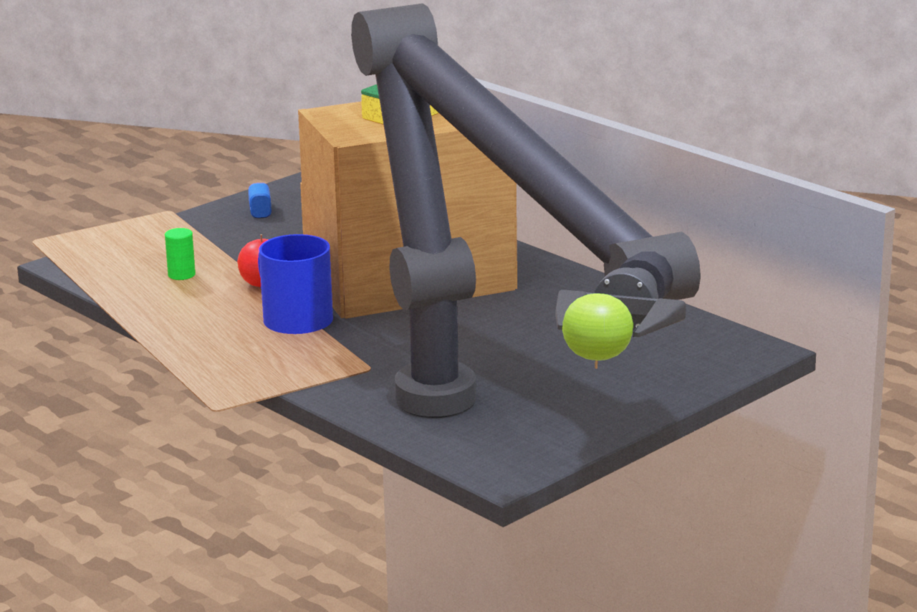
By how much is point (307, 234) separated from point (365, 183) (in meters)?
0.190

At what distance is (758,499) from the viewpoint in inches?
118.36

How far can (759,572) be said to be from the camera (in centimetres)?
304.9

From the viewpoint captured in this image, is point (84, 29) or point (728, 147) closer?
point (728, 147)

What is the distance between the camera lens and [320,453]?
14.491 feet

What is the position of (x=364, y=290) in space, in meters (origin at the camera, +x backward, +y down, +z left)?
(-2.801, -0.020, 0.122)

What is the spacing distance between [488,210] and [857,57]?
116.06 inches

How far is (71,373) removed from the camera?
4.785m

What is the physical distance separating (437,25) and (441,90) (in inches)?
136.72

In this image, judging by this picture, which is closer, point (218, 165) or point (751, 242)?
point (751, 242)

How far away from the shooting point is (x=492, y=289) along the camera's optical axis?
2868 millimetres

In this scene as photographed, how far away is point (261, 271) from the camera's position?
2.755m

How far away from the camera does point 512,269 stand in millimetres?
2867

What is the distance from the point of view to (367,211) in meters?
2.759

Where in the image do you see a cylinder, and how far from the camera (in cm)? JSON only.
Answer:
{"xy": [180, 254], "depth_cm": 290.9}

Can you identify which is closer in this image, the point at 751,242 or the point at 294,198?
the point at 751,242

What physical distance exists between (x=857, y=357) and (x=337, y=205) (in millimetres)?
699

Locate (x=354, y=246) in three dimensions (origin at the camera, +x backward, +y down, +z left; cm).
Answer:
(-277.2, -7.6, 13.3)
